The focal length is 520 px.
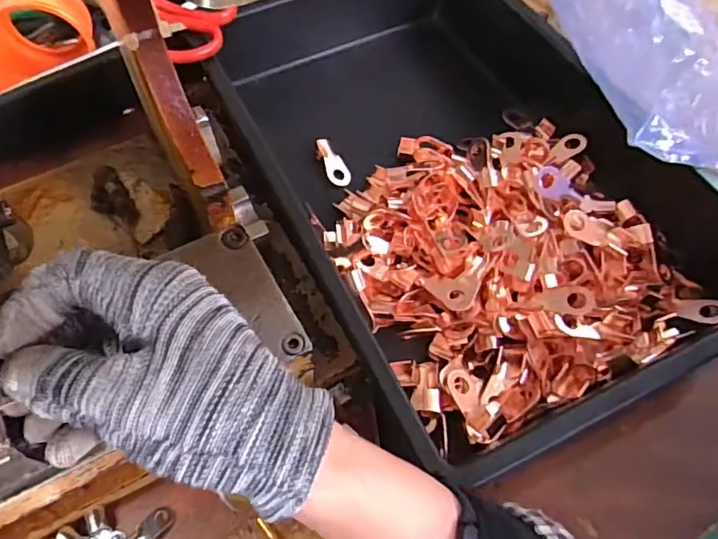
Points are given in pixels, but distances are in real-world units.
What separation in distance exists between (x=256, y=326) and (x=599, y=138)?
0.296 metres

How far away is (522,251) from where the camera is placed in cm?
34.3

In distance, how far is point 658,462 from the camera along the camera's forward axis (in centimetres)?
31.7

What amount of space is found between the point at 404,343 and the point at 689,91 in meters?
0.232

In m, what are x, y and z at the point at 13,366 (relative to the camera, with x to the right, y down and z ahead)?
(-0.122, 0.035, 0.170)

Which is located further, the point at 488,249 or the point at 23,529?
the point at 488,249

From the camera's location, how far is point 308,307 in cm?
33.4

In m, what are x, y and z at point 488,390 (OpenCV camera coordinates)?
(0.072, 0.070, 0.311)

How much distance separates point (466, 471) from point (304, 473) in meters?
0.117

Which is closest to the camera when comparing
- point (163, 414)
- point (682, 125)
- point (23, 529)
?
point (163, 414)

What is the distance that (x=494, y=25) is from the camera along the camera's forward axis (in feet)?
1.516

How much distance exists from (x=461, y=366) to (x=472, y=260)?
67mm

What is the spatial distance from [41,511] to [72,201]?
20.6cm

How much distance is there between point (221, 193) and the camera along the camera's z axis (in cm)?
27.1

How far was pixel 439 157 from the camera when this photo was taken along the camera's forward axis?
39.4 centimetres

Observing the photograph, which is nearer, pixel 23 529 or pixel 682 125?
pixel 23 529

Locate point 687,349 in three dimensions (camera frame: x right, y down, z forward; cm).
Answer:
(16.1, 4.1, 28.1)

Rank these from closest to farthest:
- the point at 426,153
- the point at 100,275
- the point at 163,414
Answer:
the point at 163,414 → the point at 100,275 → the point at 426,153

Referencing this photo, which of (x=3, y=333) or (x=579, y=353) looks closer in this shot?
(x=3, y=333)

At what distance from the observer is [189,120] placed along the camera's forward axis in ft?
0.884

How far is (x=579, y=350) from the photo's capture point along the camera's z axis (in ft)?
1.023

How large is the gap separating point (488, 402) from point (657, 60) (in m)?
0.241

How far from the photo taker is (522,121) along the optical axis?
1.425 ft
